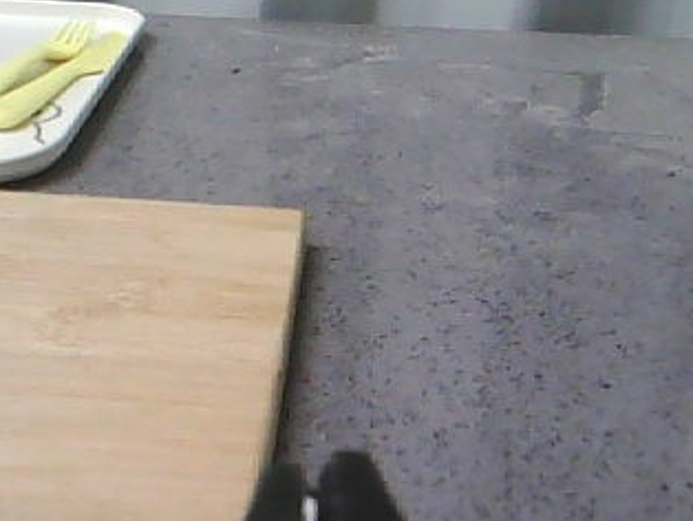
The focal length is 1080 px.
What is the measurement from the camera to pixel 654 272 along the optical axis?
0.41 metres

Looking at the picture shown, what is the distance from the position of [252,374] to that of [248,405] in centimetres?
1.5

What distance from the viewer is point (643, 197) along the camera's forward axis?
48.0 centimetres

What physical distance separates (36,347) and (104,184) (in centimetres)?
16.1

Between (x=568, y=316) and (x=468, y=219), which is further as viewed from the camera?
(x=468, y=219)

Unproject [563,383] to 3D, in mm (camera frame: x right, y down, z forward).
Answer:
(68, 38, 343)

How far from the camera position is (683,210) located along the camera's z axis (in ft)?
1.54

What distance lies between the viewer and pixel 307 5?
72.8 centimetres

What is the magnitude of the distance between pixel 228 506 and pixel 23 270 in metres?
0.14

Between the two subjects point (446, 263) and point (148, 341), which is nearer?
point (148, 341)

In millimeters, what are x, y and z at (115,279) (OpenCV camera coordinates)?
(-76, 6, 354)

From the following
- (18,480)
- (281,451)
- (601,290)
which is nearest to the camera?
(18,480)

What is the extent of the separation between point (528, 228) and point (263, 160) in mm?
128

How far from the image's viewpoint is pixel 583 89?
615mm

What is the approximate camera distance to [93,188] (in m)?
0.46

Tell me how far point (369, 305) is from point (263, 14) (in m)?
0.40

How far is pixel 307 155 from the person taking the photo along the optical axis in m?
0.51

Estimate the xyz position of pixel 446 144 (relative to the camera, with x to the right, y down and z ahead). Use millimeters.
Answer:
(48, -56, 526)

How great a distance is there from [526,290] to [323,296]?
2.94 inches

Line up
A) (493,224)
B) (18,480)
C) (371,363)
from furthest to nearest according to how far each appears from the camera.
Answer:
(493,224)
(371,363)
(18,480)

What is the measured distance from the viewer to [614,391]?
341 millimetres

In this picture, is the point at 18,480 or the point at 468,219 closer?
the point at 18,480

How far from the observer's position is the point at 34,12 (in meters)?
0.67
